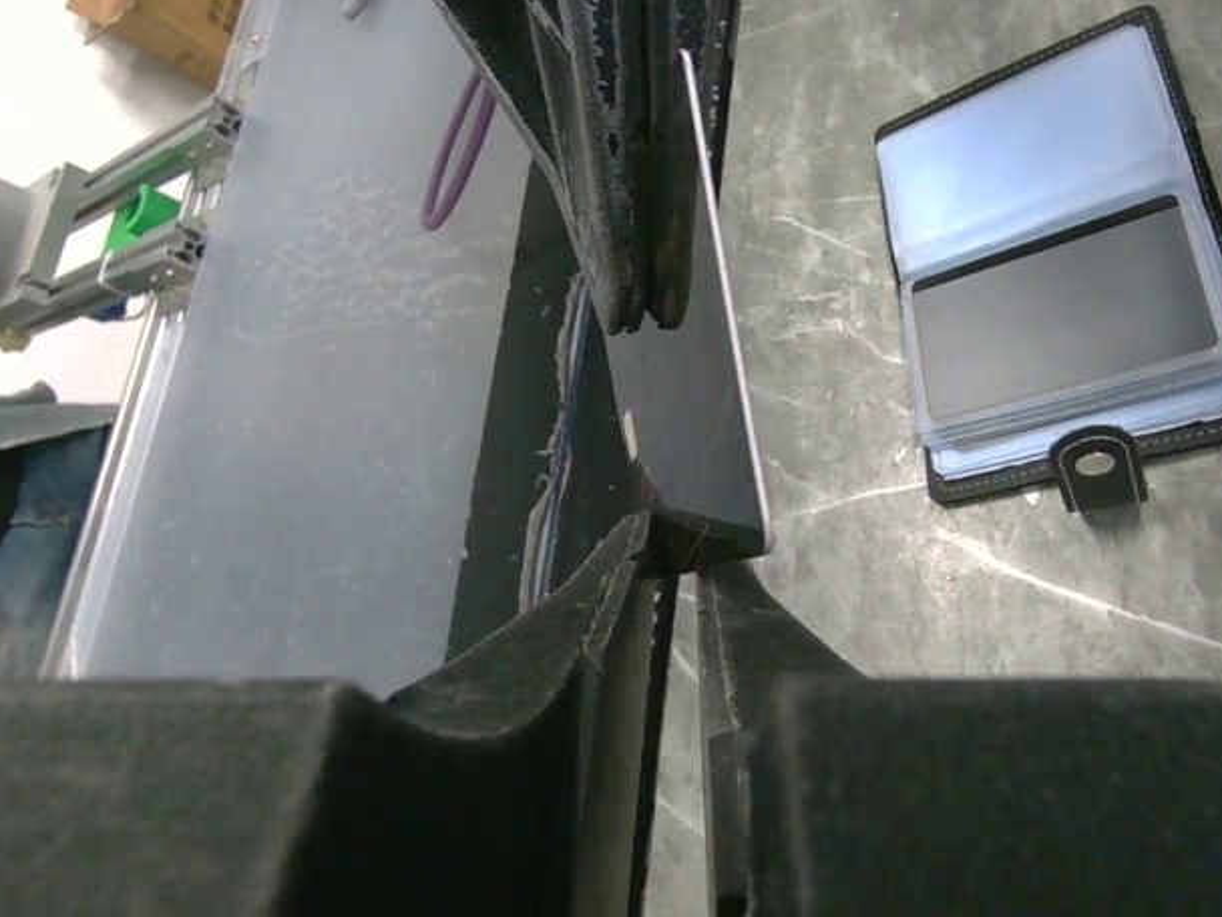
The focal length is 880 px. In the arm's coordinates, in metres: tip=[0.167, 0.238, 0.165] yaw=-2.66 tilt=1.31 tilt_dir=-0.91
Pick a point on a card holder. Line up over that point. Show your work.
Card holder: at (1082, 324)
Spot straight below the gripper: (970, 650)
Offset right in the image ≈ 0.051 m
Offset up in the image ≈ 0.091 m
Image right, in the arm's axes = (cos(yaw), sin(yaw)) = (cos(-2.66), sin(-2.66)) = (-0.886, -0.463)
Image up, in the arm's axes = (-sin(yaw), cos(yaw)) = (0.463, -0.886)
Move = offset right × image right + offset up × image up = 0.051 × (-0.886, -0.463) + 0.091 × (0.463, -0.886) = (-0.003, -0.104) m
New position = tip + move = (0.167, 0.238) + (-0.003, -0.104) = (0.164, 0.134) m
Distance to move = √((-0.003)² + (-0.104)²) = 0.104 m
Lined up to begin with (within 0.02 m)? 0.104 ≥ 0.02, so no
